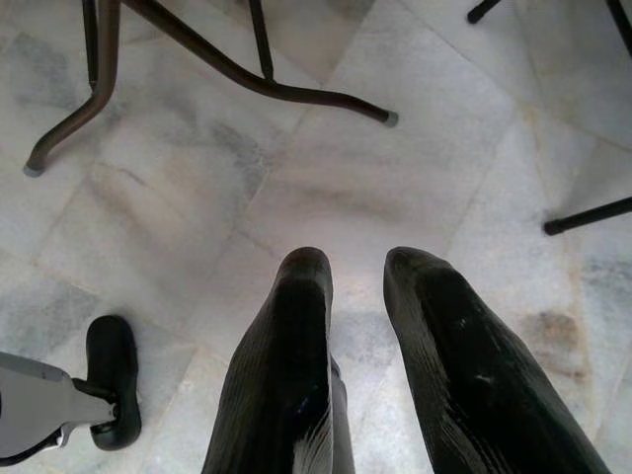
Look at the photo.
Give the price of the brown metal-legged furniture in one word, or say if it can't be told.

Unknown

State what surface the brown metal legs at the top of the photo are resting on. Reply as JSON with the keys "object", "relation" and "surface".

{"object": "brown metal legs", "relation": "on", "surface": "tiled floor"}

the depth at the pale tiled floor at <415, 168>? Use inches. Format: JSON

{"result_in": 27.6}

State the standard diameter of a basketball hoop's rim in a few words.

About 18 inches (46 cm)

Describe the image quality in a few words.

Slightly soft and grainy

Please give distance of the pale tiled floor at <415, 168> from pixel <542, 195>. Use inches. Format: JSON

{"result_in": 9.0}

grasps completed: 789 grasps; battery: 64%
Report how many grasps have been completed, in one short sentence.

789 grasps have been completed.

